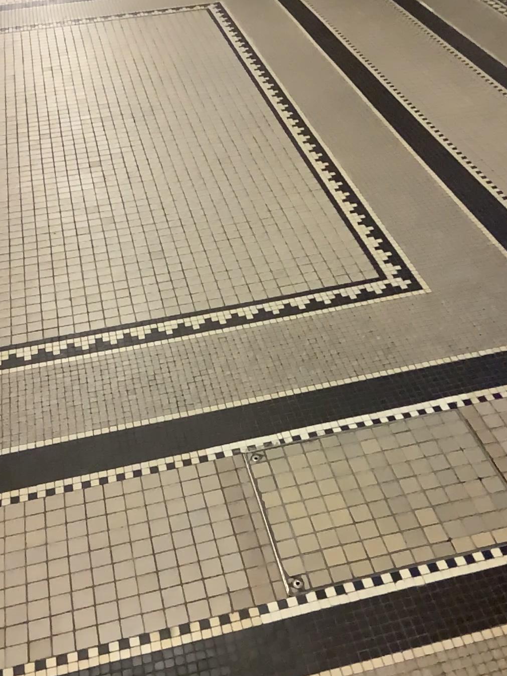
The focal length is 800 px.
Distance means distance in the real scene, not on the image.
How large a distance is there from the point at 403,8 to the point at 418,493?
3497 mm

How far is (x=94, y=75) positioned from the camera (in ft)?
12.6

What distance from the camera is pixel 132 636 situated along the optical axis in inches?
61.0

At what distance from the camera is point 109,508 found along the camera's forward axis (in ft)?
5.91

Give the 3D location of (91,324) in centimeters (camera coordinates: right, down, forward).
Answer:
(-48, -4, 233)

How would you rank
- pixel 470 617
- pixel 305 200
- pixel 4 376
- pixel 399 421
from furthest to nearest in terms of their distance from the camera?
pixel 305 200 → pixel 4 376 → pixel 399 421 → pixel 470 617

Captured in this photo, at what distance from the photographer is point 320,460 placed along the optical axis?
1885 mm

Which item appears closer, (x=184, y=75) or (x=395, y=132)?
(x=395, y=132)

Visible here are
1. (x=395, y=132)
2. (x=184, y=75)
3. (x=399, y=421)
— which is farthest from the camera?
(x=184, y=75)

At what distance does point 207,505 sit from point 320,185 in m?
1.48

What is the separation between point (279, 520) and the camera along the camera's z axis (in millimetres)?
1755

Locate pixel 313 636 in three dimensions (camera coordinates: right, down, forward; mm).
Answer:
(114, 571, 1533)

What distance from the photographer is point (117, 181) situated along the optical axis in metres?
2.98

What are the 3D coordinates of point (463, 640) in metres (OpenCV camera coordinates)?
(0.40, 0.57, 1.52)

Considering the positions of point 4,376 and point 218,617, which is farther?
point 4,376

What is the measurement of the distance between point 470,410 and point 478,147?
146cm

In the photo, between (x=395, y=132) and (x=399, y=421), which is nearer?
(x=399, y=421)

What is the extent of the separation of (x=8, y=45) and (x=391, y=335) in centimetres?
306

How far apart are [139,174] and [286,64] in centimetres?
122

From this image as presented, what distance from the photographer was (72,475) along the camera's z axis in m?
1.87

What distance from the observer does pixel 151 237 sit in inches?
105

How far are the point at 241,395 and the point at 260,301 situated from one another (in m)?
0.41

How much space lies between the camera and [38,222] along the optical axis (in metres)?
2.77
